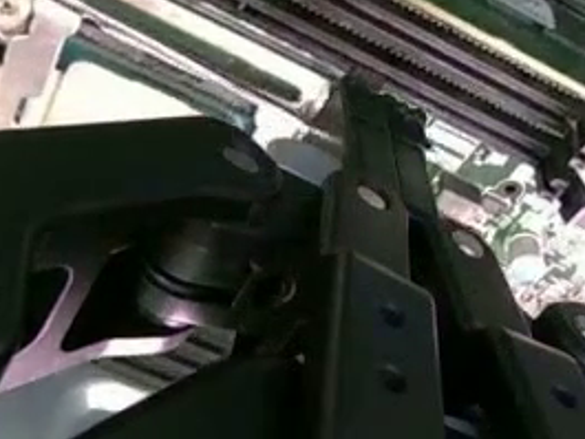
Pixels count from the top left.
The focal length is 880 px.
- For the point at (491, 281) and the point at (49, 195), which is farther from the camera?
- The point at (491, 281)
- Depth estimate for the point at (522, 226), please. Round it.
- About 0.20m
- how about the point at (137, 265), is it farther than 0.2m from the camera
Answer yes or no.
- No
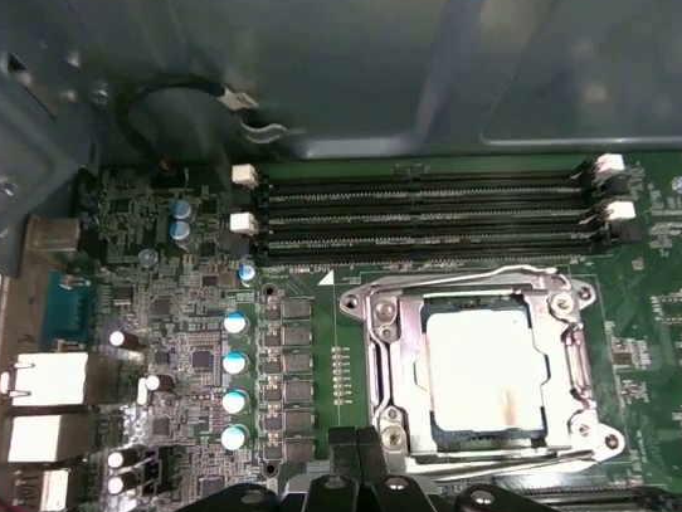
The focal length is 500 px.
- For the point at (344, 463) and the point at (613, 327), which is farther from the camera?
- The point at (613, 327)
- Depth estimate for the point at (398, 479), please. Round it.
- About 0.12m
- how about the point at (77, 405), is it farther than 0.28m from the camera
Answer yes or no.
- No
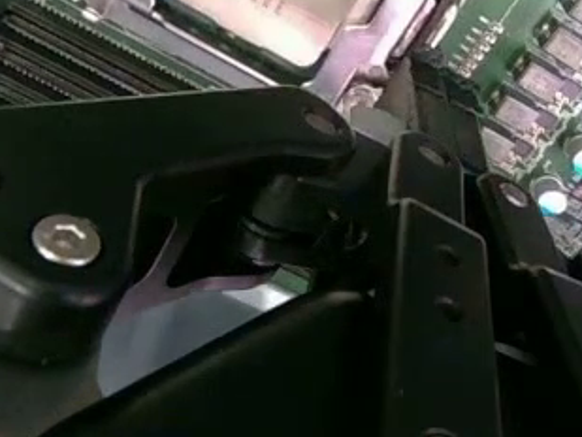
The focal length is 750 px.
- For the point at (238, 12) and the point at (48, 274), which is farther from the camera?
- The point at (238, 12)
- Depth estimate for the point at (81, 390), please. Round it.
- About 0.07m
- how about the point at (392, 25), is it farther than 0.1m from the camera
Answer yes or no.
- Yes
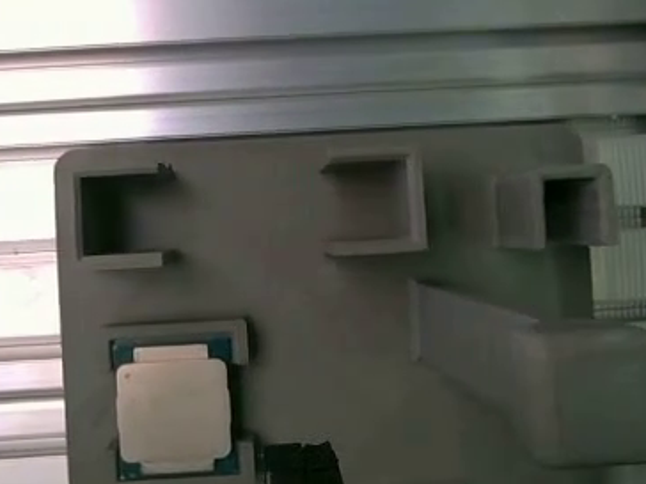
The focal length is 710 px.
- Depth estimate for the point at (144, 155), please. Round it.
- About 0.28m
- how about the point at (327, 7), is it farther than 0.5m from the camera
Answer yes or no.
- No
